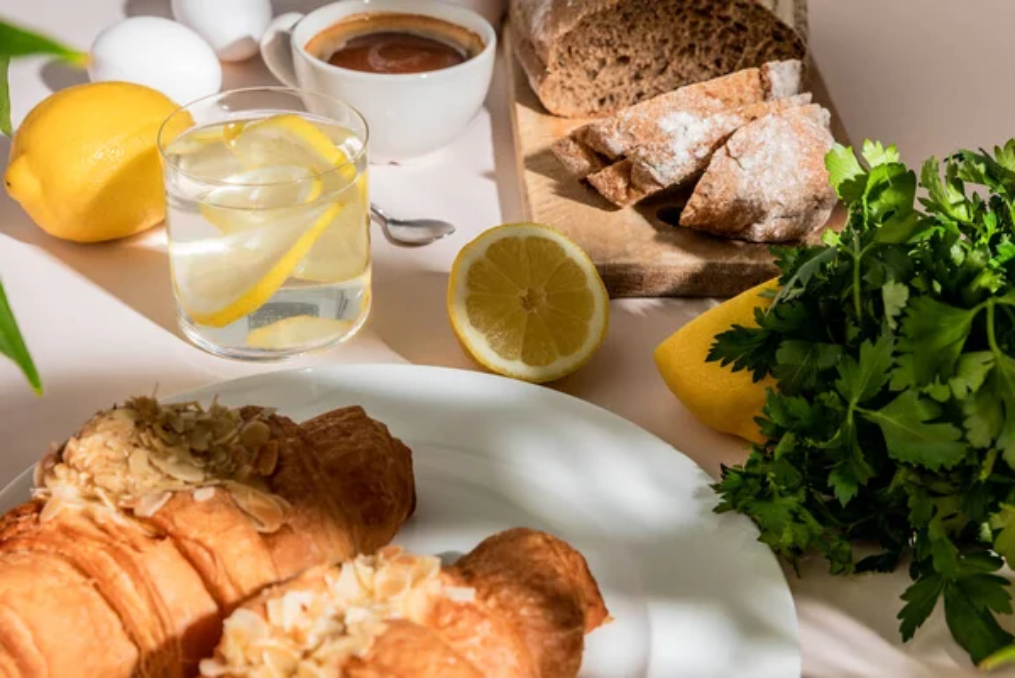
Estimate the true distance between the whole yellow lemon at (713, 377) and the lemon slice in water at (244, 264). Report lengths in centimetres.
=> 18
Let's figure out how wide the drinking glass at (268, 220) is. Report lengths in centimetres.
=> 8
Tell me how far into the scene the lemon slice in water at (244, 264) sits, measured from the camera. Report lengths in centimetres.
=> 70
